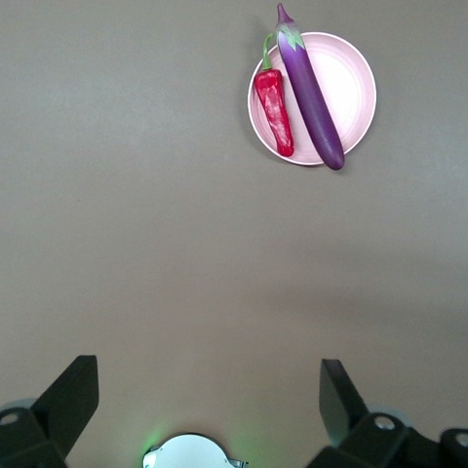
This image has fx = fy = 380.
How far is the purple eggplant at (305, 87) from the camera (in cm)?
55.4
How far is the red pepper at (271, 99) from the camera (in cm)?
57.5
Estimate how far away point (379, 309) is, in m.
0.664
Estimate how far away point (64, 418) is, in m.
0.122
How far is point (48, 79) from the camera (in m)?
0.622
